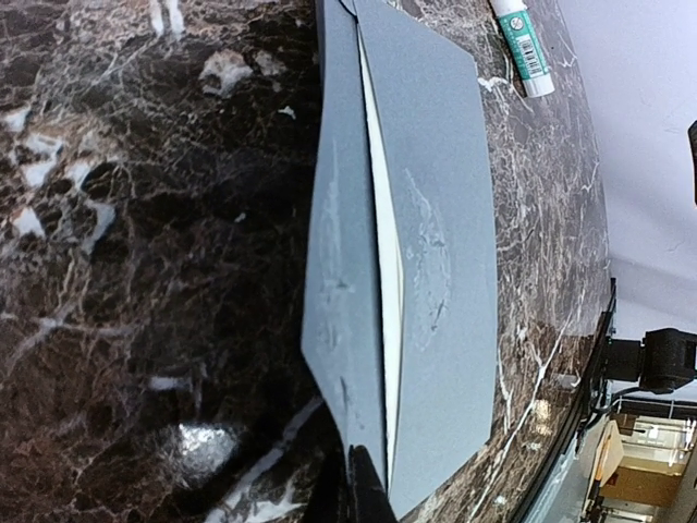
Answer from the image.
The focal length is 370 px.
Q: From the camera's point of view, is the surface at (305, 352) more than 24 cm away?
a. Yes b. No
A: b
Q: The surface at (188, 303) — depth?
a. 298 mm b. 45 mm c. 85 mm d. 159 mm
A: c
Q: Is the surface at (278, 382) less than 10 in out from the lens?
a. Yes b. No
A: a
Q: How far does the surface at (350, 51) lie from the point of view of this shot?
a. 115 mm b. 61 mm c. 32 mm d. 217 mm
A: a
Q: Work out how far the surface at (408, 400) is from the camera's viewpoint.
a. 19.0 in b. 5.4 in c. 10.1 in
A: b
